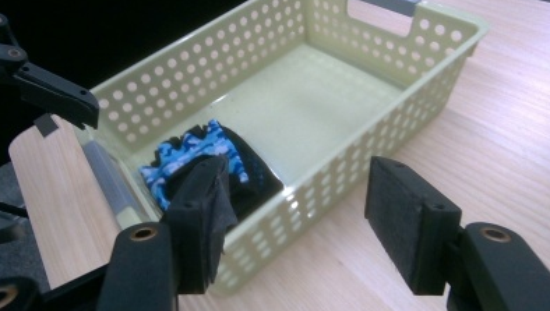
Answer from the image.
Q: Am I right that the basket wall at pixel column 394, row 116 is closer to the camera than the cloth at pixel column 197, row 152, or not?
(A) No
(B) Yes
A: B
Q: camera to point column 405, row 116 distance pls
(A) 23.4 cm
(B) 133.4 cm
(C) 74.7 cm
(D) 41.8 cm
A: A
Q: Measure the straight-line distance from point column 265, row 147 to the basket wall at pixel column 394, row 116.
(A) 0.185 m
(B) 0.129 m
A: B
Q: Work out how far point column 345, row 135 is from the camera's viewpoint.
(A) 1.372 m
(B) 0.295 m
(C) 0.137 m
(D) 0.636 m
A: B
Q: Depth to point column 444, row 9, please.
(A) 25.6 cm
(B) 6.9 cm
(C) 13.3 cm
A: A
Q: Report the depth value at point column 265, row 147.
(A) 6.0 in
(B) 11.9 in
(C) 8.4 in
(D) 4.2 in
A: B
